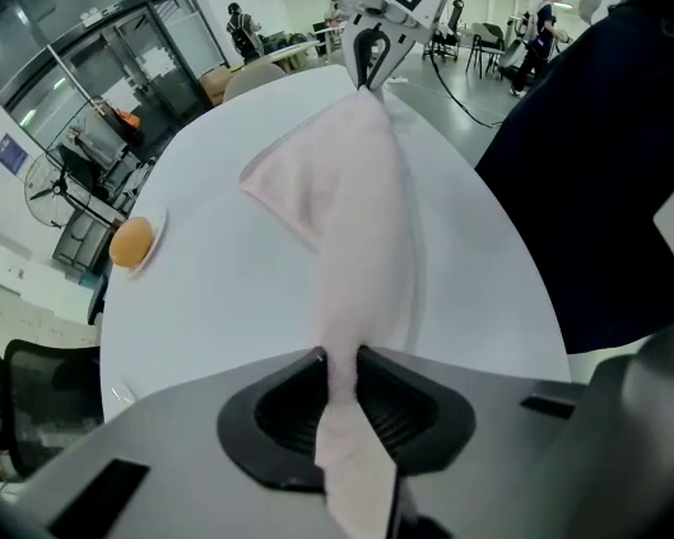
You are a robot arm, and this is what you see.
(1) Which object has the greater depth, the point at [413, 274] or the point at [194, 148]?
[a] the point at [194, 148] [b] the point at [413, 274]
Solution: a
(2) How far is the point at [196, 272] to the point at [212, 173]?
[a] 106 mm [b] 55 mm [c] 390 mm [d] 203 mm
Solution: d
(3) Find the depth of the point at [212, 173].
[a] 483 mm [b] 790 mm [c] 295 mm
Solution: c
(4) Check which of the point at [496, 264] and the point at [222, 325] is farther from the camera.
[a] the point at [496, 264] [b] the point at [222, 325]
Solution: b
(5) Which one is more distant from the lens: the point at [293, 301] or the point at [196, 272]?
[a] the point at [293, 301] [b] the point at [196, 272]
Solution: b
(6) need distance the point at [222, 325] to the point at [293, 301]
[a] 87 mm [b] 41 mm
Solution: a
